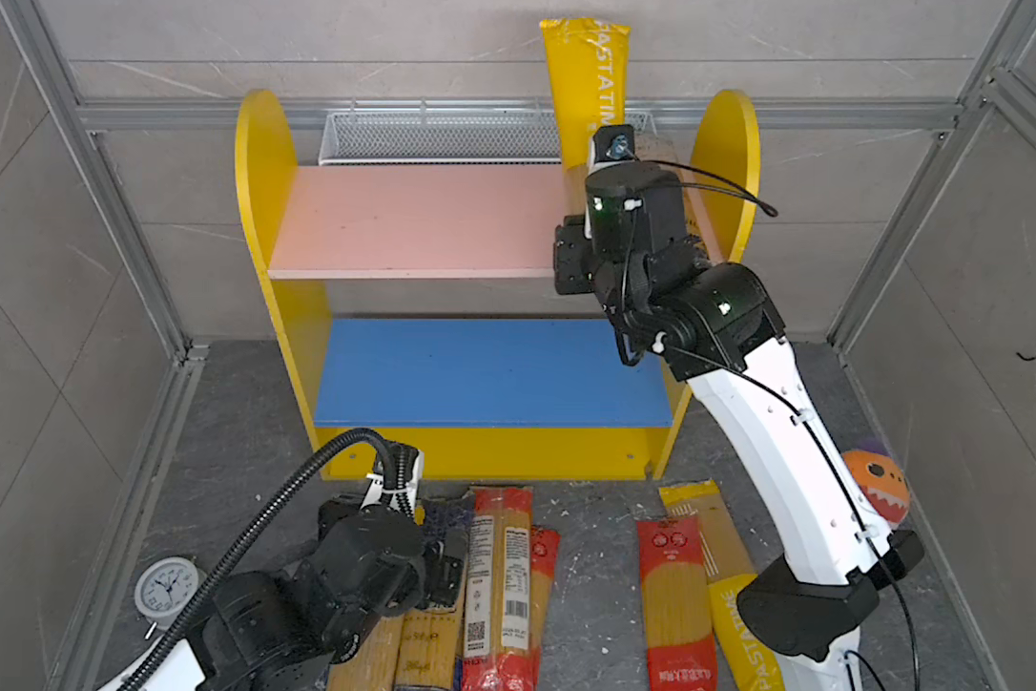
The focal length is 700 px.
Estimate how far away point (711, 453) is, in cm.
108.0
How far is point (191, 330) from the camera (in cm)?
125.6
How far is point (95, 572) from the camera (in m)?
1.01
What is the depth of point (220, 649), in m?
0.46
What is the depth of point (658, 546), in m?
0.94
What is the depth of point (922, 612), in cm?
92.6
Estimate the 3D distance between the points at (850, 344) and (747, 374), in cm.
91.4
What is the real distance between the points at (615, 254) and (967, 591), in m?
0.84
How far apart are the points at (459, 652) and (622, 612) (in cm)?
22.7
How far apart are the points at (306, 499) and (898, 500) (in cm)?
82.2
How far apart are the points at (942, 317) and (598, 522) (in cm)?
59.4
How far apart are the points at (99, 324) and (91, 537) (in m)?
0.32
